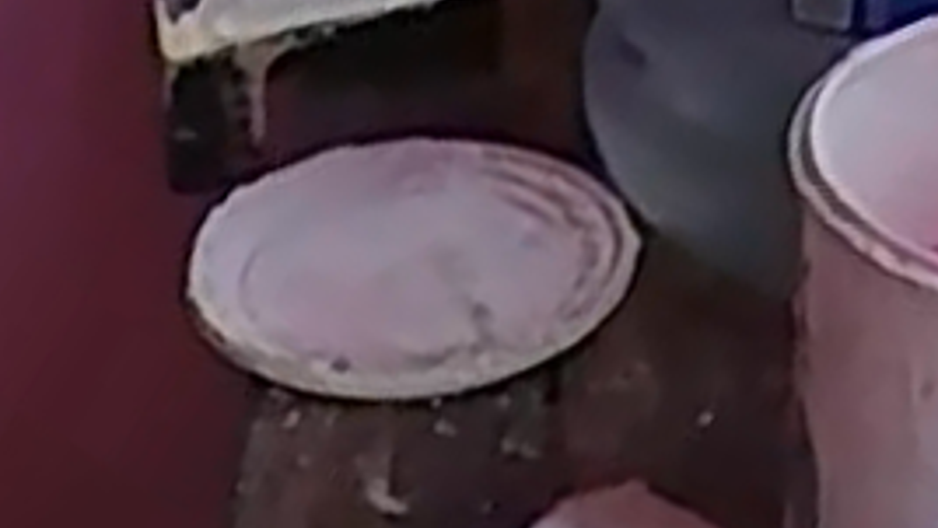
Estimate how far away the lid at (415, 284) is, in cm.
98.5
